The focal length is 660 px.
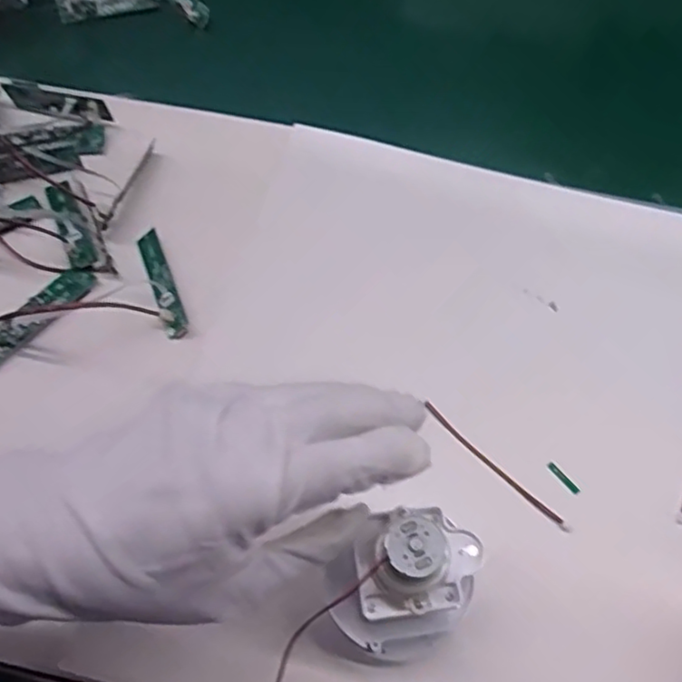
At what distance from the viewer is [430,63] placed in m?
1.645

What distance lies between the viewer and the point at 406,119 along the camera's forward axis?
1.724 m

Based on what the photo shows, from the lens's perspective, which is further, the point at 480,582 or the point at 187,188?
the point at 187,188

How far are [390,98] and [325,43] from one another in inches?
8.56

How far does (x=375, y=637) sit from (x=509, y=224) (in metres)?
0.282

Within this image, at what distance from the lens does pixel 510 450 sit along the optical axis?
1.200ft

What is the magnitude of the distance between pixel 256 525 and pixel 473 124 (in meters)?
1.719

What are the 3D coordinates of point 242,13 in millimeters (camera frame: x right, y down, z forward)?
(-218, -730, 1528)

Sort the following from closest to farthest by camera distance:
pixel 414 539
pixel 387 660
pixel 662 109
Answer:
1. pixel 414 539
2. pixel 387 660
3. pixel 662 109

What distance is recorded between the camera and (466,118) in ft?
5.748

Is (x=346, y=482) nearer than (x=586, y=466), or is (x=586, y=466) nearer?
(x=346, y=482)

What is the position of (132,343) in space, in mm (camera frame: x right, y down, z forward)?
(-127, 2, 407)

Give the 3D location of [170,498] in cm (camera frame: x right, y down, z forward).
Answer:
(-5.5, 5.1, 21.1)

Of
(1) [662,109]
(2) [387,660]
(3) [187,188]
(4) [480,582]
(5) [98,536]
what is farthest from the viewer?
(1) [662,109]

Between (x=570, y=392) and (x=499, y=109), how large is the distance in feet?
4.992

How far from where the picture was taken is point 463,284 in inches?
16.98

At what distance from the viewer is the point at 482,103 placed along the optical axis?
5.679 feet

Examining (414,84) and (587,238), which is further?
(414,84)

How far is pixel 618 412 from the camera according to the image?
380 mm

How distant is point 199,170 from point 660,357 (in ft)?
1.098

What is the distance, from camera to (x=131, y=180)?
1.523 feet

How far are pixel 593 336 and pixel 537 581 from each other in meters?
0.159

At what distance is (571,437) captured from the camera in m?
0.373
